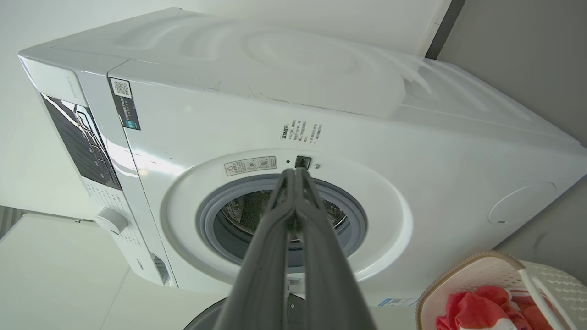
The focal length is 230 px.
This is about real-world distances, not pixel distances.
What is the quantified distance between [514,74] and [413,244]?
46.3cm

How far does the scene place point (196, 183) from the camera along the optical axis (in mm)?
370

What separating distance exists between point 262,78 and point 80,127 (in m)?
0.26

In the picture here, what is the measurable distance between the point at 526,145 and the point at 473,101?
0.15 m

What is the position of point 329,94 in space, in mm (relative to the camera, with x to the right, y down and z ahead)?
(49, -91, 304)

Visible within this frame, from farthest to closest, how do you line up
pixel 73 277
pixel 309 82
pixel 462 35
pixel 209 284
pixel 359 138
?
pixel 73 277 → pixel 462 35 → pixel 209 284 → pixel 309 82 → pixel 359 138

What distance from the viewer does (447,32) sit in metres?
0.73

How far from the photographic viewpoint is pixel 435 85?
46.5 centimetres

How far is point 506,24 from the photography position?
52.6 centimetres

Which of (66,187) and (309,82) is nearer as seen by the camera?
(309,82)

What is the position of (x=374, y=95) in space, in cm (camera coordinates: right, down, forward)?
(12.3, -10.0, 33.7)

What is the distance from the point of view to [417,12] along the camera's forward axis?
0.70 m

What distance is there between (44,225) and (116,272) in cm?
56.9

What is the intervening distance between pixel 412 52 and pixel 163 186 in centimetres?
86.7

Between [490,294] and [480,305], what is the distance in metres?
0.04

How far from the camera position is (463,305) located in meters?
0.41

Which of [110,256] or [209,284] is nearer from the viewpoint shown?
[209,284]

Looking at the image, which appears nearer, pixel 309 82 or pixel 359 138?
pixel 359 138

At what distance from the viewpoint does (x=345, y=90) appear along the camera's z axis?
32.7cm

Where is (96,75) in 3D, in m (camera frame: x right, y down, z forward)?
(-0.219, -0.096, 0.243)

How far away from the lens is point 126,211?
0.40 meters

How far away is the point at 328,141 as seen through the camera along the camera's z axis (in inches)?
11.57

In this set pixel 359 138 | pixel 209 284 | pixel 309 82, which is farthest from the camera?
pixel 209 284
